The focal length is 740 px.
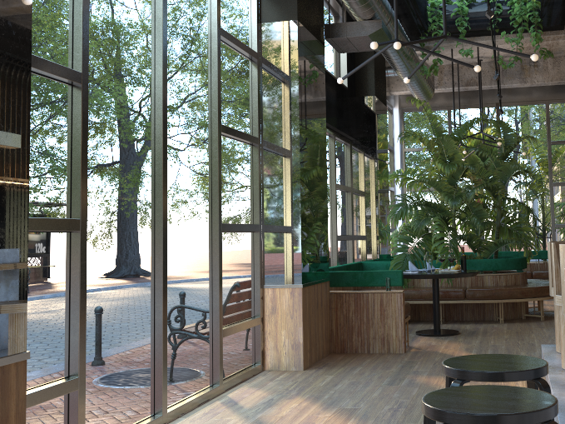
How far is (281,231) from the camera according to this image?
697cm

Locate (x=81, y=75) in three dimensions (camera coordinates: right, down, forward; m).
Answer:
(-1.11, -0.76, 4.23)

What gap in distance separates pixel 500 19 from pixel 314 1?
352 centimetres

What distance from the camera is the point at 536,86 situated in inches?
533

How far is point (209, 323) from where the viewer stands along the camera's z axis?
5.97m

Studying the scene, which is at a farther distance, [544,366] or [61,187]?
[61,187]

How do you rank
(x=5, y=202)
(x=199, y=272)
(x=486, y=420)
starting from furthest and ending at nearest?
(x=199, y=272), (x=5, y=202), (x=486, y=420)

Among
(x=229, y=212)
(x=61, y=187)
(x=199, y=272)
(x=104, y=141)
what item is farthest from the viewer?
(x=229, y=212)

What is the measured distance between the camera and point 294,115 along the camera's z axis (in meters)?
6.96

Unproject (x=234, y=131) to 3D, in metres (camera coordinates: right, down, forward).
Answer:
(-0.41, -0.70, 6.41)

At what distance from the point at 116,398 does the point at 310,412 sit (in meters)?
1.35

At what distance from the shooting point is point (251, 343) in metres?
6.87

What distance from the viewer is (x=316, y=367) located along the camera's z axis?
275 inches

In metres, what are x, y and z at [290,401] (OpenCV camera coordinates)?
(0.07, 1.40, 5.62)

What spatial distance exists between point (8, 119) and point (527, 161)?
12.6 meters

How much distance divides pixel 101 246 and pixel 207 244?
154cm

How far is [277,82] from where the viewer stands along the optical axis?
23.0 ft

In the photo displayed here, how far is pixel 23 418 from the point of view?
10.3 ft

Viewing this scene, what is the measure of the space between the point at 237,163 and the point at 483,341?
3.57 m

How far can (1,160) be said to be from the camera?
3.01 m

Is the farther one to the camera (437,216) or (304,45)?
(437,216)

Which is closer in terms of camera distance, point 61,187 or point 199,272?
point 61,187

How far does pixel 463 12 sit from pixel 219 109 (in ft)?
17.2
